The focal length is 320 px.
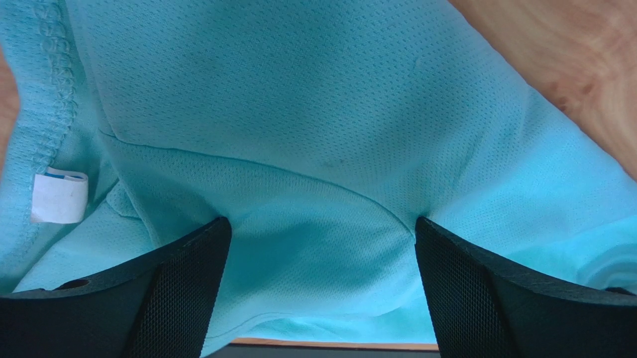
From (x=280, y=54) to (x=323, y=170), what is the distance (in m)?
0.046

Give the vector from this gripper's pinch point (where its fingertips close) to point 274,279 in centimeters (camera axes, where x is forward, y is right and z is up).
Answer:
(0.3, -2.2, -2.7)

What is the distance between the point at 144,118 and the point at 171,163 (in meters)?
0.018

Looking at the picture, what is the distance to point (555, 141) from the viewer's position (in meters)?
0.140

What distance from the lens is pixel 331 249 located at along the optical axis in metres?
0.153

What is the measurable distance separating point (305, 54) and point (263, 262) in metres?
0.094

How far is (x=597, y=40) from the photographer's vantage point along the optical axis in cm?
12.5

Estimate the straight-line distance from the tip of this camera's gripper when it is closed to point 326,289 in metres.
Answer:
0.037

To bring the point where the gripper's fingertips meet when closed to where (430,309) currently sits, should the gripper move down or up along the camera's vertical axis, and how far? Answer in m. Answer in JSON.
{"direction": "down", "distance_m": 0.030}

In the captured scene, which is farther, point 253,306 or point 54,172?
point 253,306

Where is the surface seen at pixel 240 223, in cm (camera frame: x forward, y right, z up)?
(13.9, -3.5, -1.8)

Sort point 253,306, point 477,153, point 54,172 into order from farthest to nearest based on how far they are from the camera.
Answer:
point 253,306
point 477,153
point 54,172

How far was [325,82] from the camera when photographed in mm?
107

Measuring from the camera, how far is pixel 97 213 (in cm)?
12.3

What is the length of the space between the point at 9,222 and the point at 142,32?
0.313 feet

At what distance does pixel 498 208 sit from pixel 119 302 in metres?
0.161

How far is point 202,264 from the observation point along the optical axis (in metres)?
0.113

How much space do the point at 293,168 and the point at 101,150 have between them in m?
0.068

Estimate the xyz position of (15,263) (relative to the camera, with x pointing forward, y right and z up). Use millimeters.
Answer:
(135, -130, -35)

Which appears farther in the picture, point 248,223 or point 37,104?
point 248,223

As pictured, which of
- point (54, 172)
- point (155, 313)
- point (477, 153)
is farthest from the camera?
point (477, 153)

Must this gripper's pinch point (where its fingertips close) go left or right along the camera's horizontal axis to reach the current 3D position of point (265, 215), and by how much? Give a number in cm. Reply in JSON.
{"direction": "left", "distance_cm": 2.4}

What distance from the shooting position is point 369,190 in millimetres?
136

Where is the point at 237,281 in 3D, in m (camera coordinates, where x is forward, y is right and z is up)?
(0.150, -0.040, -0.046)

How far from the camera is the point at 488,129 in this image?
12.6cm

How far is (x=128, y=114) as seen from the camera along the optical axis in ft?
0.336

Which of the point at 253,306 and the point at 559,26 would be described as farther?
the point at 253,306
